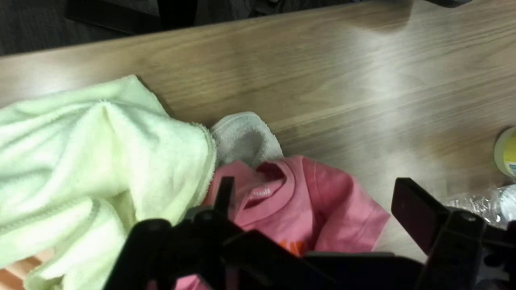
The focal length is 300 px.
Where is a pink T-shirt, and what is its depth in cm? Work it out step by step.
Position in the image: (300, 219)
Endpoints: (223, 166), (376, 241)
Apparent span = √((376 − 223)² + (241 − 166)²) = 170 px
Real span ≈ 13.6 cm
Distance = focal length × real span / apparent span = 300 × 13.6 / 170 = 24.0 cm
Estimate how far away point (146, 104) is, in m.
0.256
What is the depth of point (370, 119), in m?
0.341
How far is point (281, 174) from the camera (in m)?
0.241
